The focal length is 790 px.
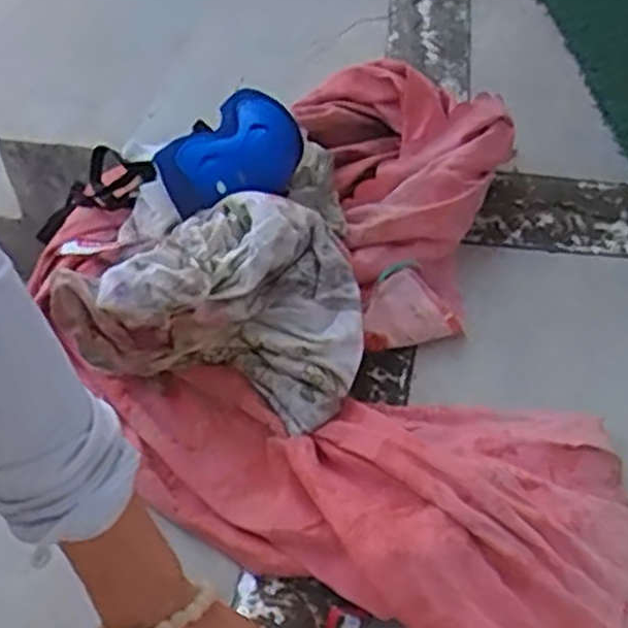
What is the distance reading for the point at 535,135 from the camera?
998mm

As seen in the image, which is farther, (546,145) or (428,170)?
(546,145)

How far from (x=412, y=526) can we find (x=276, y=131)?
0.366 meters

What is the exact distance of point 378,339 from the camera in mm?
708

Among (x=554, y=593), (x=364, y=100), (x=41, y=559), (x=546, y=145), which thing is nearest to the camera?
(x=554, y=593)

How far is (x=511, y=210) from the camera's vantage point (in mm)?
827

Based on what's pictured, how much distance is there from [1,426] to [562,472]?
1.405 ft

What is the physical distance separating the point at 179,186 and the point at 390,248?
0.199 meters

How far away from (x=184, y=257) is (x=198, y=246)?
22mm

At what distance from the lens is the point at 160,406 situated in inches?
26.49

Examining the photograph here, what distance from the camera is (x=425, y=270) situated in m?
0.754

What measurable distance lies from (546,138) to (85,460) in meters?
0.774

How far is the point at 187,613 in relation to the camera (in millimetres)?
430

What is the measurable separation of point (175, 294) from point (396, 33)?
23.54 inches

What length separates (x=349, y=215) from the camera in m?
0.764

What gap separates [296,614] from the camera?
0.568 meters

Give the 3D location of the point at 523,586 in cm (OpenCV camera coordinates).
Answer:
(14.4, 18.7, 52.9)

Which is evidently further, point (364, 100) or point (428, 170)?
point (364, 100)

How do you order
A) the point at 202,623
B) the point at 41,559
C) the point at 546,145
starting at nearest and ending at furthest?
the point at 202,623 → the point at 41,559 → the point at 546,145

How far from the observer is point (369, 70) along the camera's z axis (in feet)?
2.665

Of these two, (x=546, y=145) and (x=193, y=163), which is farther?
(x=546, y=145)

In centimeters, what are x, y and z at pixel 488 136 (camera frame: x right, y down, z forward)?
(16.8, -17.0, 77.2)

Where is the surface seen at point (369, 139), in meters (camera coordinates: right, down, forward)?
(0.058, -0.179, 0.833)
